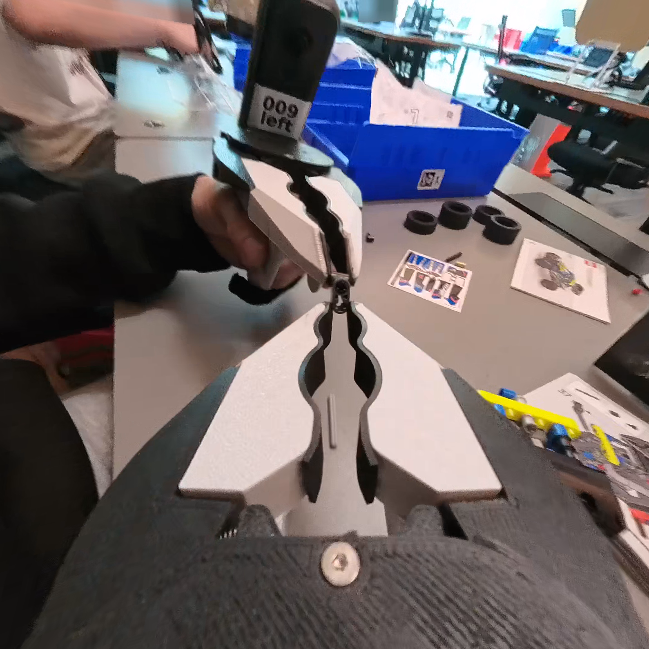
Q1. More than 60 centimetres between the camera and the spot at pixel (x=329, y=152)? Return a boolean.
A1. False

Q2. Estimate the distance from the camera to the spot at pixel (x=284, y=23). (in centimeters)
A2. 19.1 centimetres.

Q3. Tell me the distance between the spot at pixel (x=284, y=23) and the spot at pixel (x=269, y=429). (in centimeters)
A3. 22.5 centimetres.

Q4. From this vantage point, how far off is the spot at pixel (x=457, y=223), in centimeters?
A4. 44.7 centimetres.

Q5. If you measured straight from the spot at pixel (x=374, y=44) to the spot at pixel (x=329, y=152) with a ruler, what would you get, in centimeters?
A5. 323.6 centimetres.

